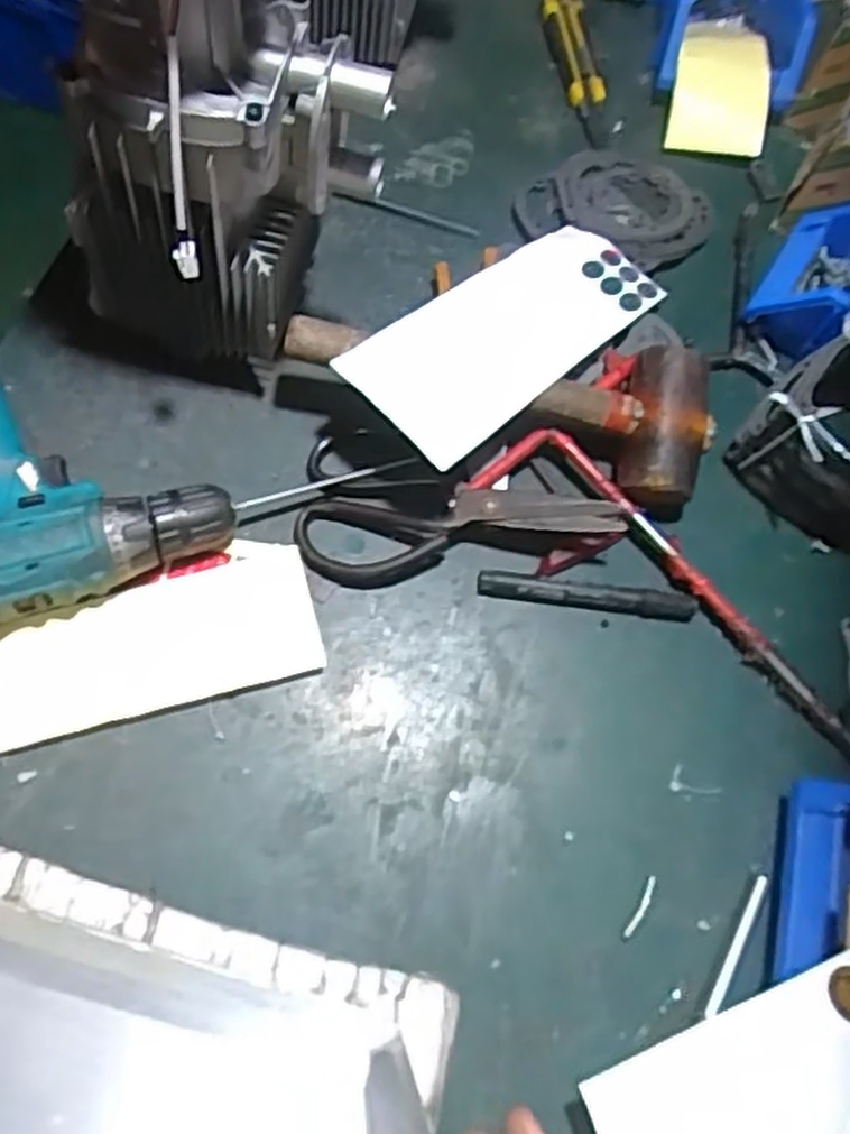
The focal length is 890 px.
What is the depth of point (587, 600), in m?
0.544
